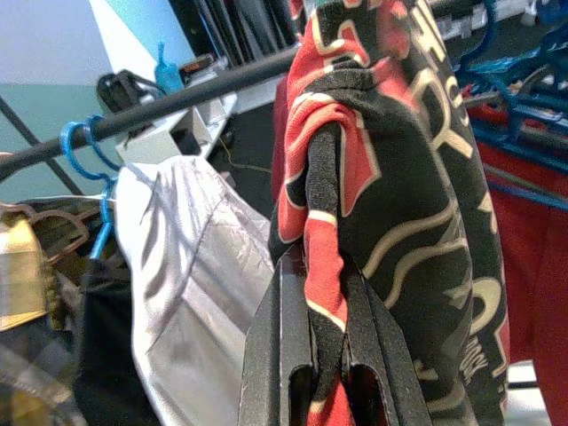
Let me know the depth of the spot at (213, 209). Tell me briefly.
The estimated depth of the spot at (213, 209) from the camera is 0.423 m.
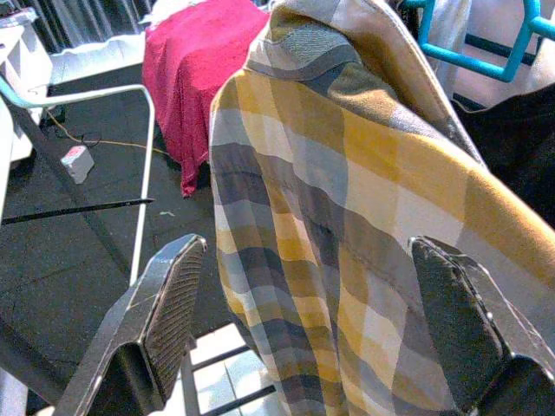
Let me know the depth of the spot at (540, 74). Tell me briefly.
The estimated depth of the spot at (540, 74) from the camera is 0.199 m.
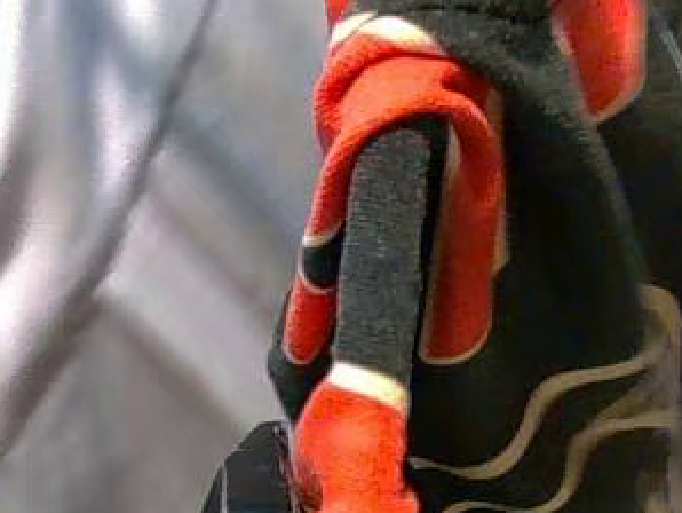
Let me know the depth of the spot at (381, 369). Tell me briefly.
The estimated depth of the spot at (381, 369) from the camera is 0.068 m.
